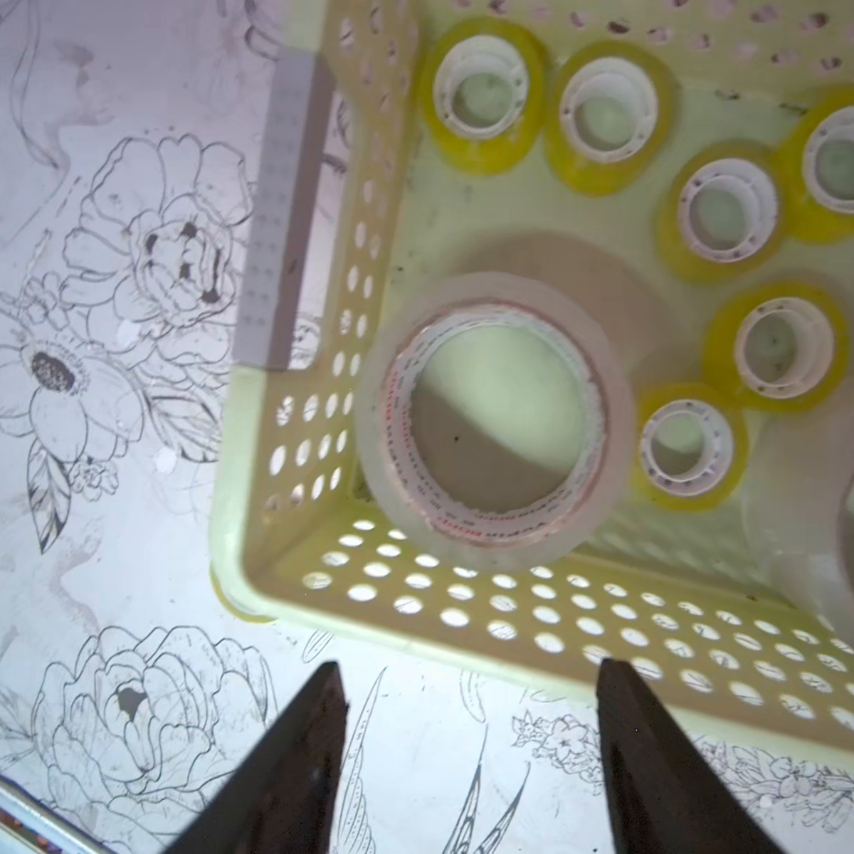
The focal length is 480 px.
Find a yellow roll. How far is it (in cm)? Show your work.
Location: (488, 45)
Endpoints: (418, 86), (544, 104)
Size in pixels = sqrt((544 - 418)^2 + (104 - 86)^2) = 127 px
Physical size: about 5.0 cm
Depth = focal length * physical size / size in pixels = 480 * 5.0 / 127 = 18.9 cm
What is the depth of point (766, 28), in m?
0.162
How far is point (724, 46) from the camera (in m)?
0.174
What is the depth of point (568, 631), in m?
0.156
